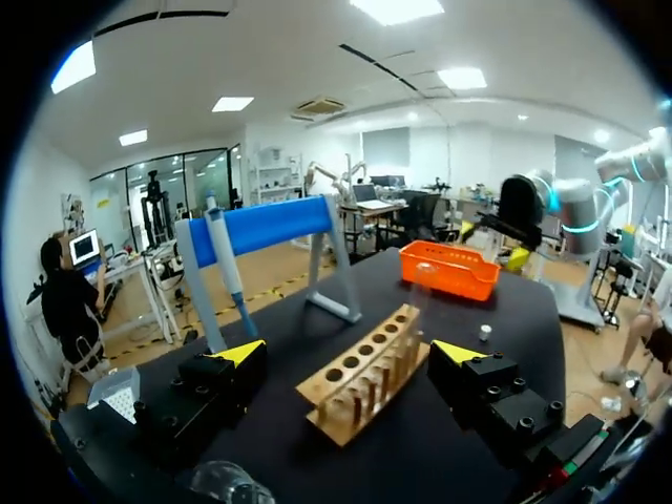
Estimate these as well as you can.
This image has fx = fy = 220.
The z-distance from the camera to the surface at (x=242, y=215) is 0.31 m.
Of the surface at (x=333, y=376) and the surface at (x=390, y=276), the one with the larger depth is the surface at (x=390, y=276).
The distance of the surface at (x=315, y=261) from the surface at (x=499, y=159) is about 5.02 m.
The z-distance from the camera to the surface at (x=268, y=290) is 2.25 m.
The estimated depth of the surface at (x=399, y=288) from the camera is 0.62 m.
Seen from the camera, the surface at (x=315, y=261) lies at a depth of 0.52 m.
